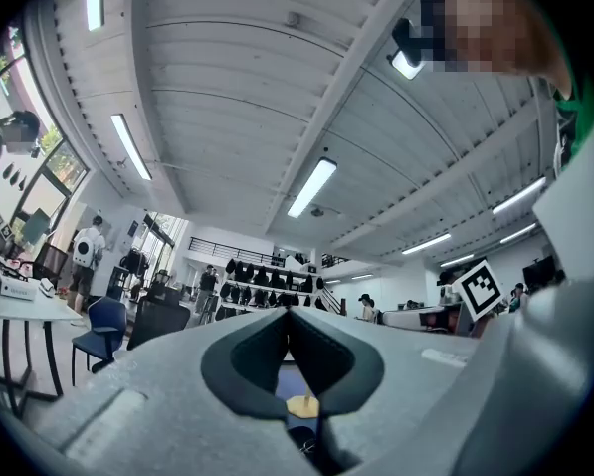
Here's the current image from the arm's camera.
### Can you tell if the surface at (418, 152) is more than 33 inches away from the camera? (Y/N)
Y

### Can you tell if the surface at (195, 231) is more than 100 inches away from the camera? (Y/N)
Y

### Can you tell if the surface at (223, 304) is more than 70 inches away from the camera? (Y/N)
Y

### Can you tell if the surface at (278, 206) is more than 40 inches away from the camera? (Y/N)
Y

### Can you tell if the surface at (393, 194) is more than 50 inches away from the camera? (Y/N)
Y

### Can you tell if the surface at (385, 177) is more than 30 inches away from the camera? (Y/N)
Y

